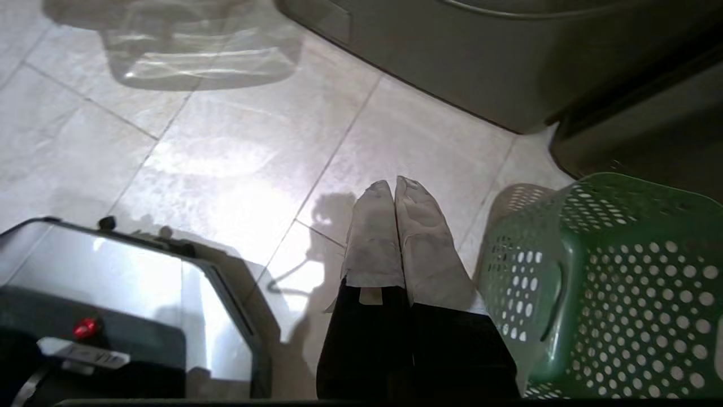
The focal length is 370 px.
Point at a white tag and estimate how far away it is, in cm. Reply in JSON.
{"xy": [56, 346], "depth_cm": 49.8}
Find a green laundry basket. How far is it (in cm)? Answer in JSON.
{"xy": [601, 280], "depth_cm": 74.7}
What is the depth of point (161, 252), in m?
0.519
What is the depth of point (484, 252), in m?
0.800
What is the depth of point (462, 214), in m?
0.828
